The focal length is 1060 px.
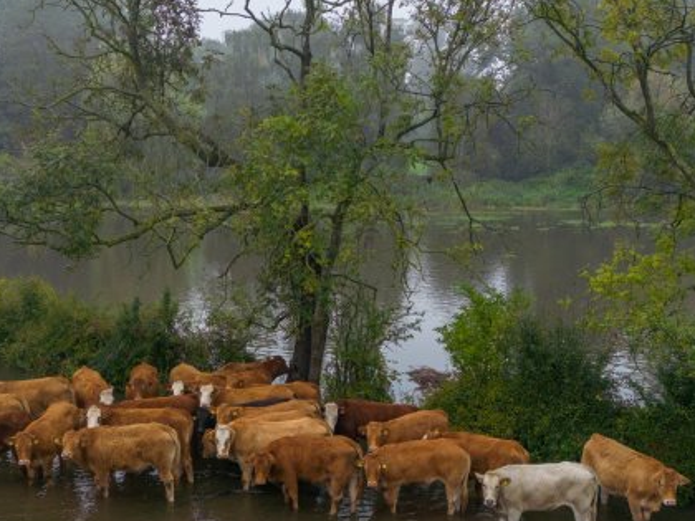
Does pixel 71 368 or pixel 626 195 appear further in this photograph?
pixel 71 368

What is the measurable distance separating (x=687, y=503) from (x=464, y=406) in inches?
136

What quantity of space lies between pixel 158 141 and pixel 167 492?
1296 cm

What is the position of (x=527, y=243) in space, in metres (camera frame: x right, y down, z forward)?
(7.05, -0.63, 41.48)

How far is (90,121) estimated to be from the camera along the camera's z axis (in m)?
19.8

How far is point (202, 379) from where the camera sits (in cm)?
1651

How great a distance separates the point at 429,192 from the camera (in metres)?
18.9

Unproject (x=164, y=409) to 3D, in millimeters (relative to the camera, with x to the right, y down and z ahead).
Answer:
(-2493, 2038, 14392)

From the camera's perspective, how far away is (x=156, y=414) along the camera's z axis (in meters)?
14.2

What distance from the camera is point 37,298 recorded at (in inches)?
872

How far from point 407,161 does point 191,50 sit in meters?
4.86

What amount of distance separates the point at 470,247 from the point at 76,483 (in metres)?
7.29

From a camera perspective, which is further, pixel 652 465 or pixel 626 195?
pixel 626 195

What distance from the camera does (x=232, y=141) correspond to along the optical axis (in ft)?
69.5

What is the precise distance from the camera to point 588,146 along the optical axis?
62.6 m

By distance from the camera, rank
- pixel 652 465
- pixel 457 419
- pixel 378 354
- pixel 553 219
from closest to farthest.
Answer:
pixel 652 465, pixel 457 419, pixel 378 354, pixel 553 219

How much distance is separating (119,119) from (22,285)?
4991 mm

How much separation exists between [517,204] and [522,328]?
1775 inches

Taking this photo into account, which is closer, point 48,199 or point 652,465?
point 652,465

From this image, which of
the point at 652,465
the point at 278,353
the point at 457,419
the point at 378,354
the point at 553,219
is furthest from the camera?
the point at 553,219

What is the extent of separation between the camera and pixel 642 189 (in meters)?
16.2

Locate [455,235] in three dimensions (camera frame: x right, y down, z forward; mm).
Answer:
(4607, -1029, 44952)

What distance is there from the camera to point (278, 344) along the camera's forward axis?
21.6m
